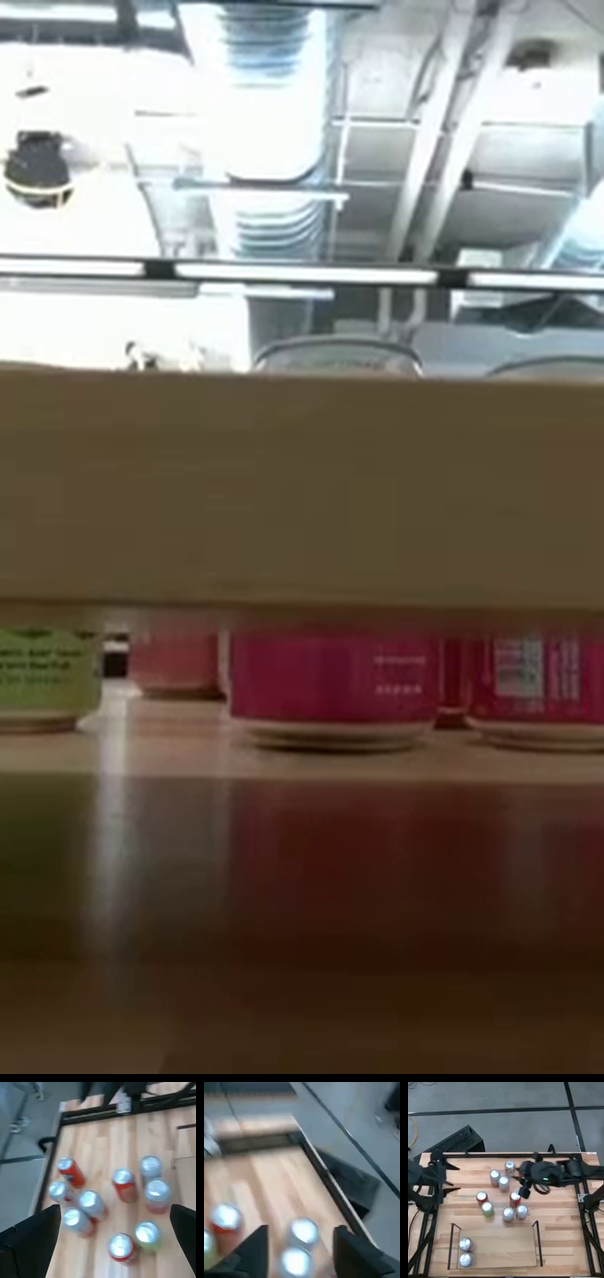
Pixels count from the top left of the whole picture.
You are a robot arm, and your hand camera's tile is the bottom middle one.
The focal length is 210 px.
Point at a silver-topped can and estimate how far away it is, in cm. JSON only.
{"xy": [295, 1262], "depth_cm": 35.4}
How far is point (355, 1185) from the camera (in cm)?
106.0
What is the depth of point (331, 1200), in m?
0.60
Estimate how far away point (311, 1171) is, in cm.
65.7
